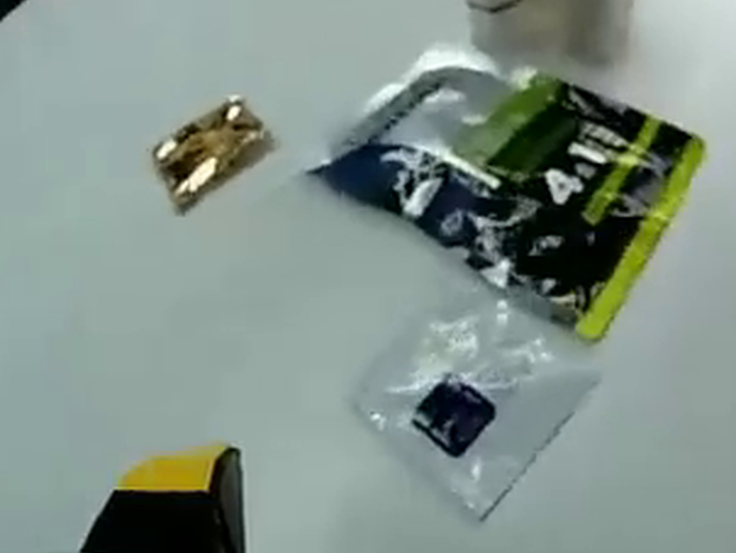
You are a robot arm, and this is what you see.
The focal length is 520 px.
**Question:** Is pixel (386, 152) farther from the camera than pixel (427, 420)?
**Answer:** Yes

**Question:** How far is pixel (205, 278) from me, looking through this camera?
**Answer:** About 0.223 meters

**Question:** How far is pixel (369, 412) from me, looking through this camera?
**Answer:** About 0.174 meters

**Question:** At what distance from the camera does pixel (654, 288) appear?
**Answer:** About 0.169 meters

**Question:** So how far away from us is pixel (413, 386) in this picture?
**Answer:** About 0.175 meters

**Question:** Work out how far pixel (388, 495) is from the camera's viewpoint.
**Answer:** About 0.157 meters

